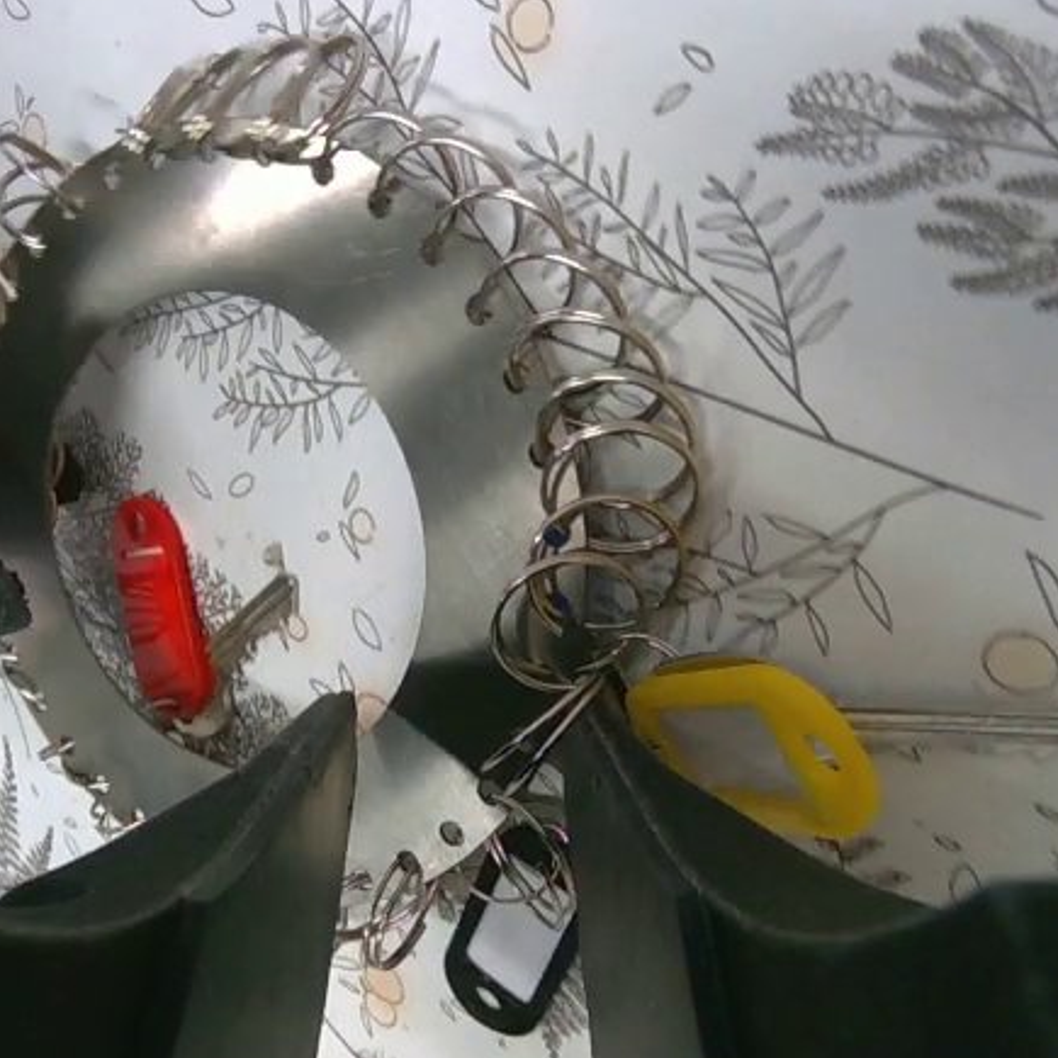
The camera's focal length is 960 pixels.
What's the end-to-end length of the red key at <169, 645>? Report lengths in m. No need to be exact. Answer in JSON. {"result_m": 0.05}
